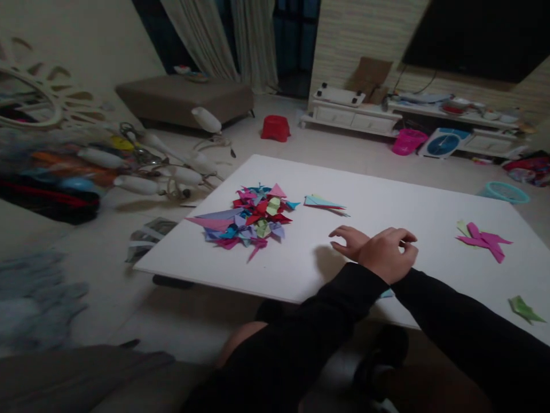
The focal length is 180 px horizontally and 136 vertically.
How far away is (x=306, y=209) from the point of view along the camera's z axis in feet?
1.922

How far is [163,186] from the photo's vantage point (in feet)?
4.376

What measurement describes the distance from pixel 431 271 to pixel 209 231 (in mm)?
664

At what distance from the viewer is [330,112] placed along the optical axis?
1.638m

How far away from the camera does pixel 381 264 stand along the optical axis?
231 mm

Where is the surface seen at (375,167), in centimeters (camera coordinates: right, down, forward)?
(87.6, -44.3, 140.7)

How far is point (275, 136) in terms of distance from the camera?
1659 millimetres

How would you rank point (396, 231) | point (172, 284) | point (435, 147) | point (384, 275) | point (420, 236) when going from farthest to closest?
1. point (435, 147)
2. point (172, 284)
3. point (420, 236)
4. point (396, 231)
5. point (384, 275)

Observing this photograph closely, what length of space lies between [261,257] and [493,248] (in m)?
0.757

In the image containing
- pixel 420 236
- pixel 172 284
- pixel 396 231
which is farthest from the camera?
pixel 172 284

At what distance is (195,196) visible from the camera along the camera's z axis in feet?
4.100

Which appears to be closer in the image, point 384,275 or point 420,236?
point 384,275

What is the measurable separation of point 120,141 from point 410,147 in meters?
2.408

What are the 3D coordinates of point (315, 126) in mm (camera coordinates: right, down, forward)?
(475, -1202, 1995)

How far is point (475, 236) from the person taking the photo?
48.1 centimetres

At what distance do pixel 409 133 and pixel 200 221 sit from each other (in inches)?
82.52

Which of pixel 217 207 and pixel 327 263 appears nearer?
pixel 327 263

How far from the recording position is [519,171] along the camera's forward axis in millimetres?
1340

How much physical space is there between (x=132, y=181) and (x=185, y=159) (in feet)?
0.868

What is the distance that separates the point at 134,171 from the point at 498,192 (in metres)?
2.445

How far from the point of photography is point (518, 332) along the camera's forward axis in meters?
0.162

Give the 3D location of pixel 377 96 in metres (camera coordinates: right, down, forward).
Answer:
(0.983, -1.384, 1.557)
